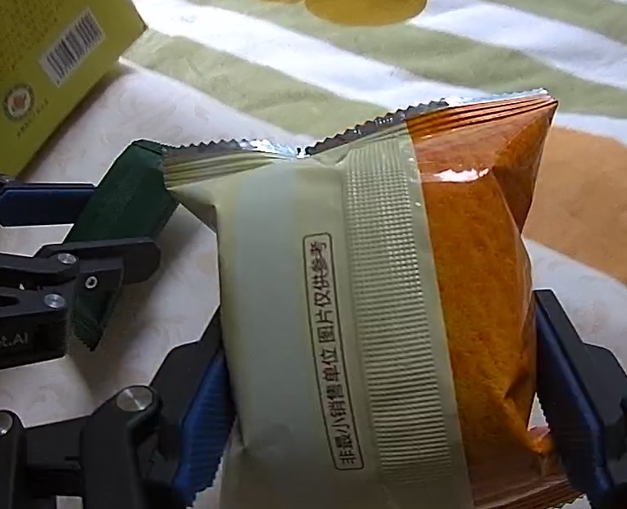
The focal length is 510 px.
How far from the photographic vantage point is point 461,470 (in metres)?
0.09

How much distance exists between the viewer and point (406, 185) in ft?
0.32

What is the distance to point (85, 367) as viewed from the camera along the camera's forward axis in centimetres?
21.0

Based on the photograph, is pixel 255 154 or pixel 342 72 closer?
pixel 255 154

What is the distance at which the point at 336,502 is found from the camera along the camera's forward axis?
91 mm

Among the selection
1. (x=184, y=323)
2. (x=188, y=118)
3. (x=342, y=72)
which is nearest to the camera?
(x=184, y=323)

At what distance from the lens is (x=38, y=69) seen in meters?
0.24

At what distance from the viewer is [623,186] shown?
317 millimetres

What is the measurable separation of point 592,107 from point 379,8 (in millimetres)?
272

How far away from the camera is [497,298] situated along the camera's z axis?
0.09 m

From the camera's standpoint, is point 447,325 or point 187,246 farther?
point 187,246

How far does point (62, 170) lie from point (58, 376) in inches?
4.89

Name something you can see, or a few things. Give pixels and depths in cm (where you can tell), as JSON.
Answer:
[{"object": "green packet", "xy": [124, 203]}, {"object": "striped flowered blanket", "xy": [550, 6], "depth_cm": 47.3}]

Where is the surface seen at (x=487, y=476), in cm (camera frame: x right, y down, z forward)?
(3.1, 4.4, 8.7)

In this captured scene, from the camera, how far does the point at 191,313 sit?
0.21 metres

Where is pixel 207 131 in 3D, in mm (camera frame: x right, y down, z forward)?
(-56, -63, 254)

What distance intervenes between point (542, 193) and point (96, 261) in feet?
0.97

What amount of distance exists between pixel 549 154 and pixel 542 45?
7.32 inches
